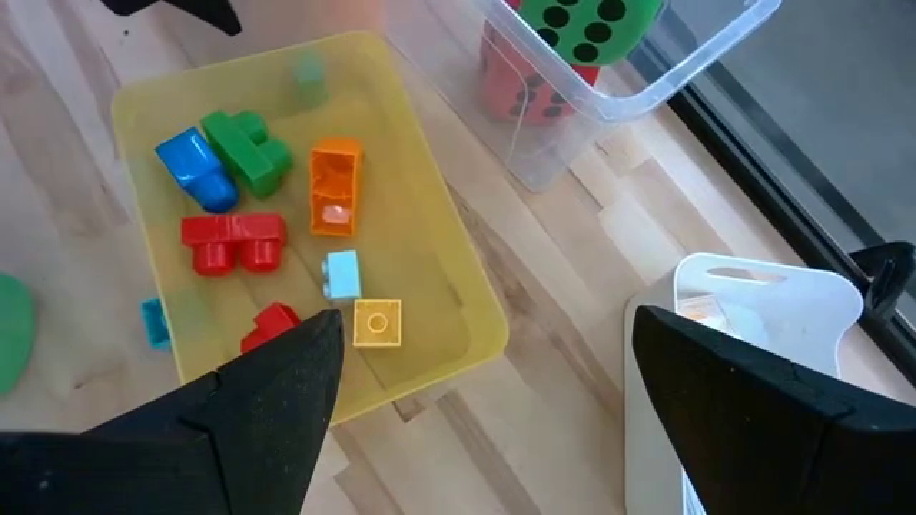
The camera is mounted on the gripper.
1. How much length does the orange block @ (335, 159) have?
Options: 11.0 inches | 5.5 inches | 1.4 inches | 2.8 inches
2.8 inches
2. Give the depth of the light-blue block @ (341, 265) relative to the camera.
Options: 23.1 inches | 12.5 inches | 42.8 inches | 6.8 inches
12.5 inches
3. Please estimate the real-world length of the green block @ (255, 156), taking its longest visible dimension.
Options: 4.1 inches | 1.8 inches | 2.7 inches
2.7 inches
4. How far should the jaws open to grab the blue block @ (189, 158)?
1.2 inches
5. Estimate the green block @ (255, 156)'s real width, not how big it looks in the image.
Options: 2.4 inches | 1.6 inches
1.6 inches
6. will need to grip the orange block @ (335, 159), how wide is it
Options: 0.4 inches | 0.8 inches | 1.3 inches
1.3 inches
